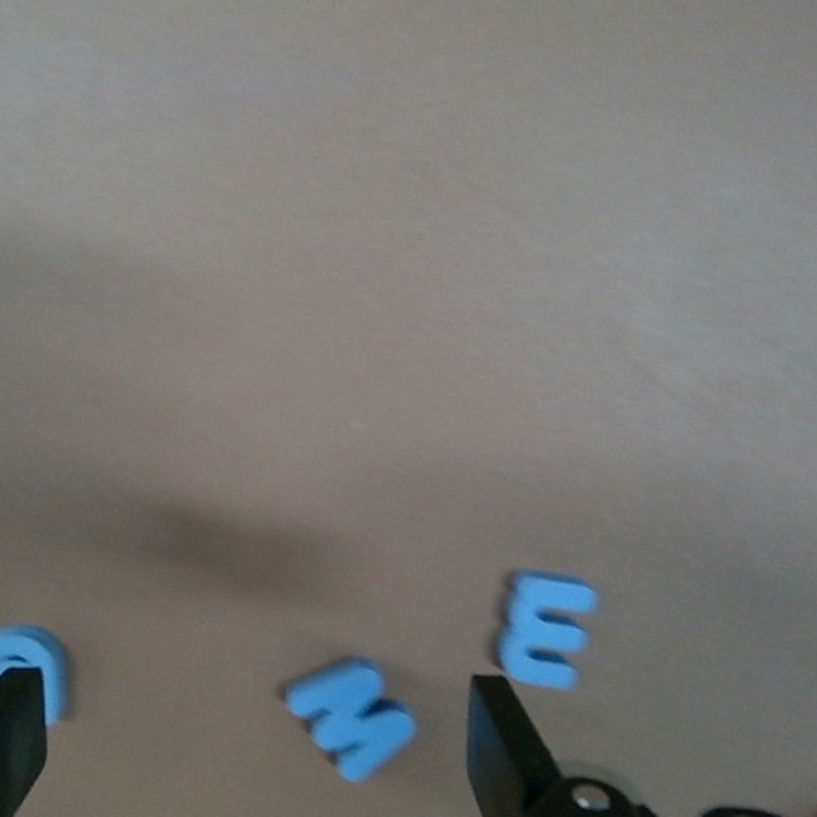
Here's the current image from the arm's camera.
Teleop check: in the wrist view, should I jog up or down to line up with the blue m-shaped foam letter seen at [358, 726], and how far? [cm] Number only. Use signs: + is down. 4.2
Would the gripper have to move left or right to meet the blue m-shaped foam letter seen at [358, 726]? right
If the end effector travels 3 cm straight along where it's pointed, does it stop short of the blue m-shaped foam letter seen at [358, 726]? yep
